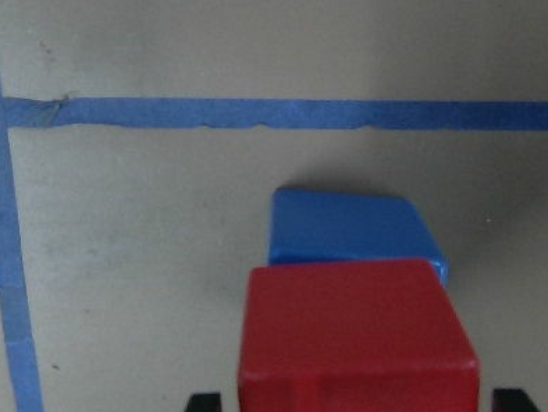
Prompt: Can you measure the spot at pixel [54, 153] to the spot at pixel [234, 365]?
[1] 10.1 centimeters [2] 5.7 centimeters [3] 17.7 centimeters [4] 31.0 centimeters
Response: [1]

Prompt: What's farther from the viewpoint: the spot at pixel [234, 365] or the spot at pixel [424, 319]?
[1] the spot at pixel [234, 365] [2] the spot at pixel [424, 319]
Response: [1]

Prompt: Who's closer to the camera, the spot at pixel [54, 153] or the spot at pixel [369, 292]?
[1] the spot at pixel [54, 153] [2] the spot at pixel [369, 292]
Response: [2]

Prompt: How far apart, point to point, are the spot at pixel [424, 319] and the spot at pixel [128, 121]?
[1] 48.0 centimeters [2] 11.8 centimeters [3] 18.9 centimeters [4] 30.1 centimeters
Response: [2]

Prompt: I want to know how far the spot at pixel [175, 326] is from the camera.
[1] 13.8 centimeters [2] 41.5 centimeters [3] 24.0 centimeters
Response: [3]

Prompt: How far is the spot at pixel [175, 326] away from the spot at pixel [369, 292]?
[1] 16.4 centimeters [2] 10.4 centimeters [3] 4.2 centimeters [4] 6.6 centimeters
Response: [2]

